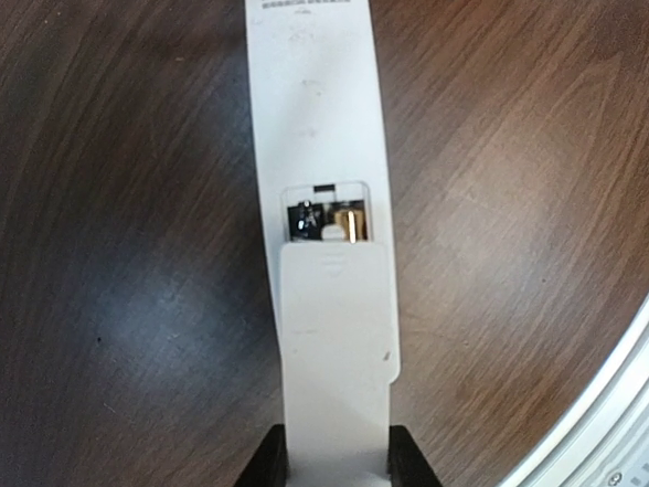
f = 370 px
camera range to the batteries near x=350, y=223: 100 millimeters
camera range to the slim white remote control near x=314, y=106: 94 millimeters
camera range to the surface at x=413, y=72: 114 millimeters
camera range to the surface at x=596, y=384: 133 millimeters
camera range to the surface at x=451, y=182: 119 millimeters
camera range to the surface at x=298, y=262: 80 millimeters
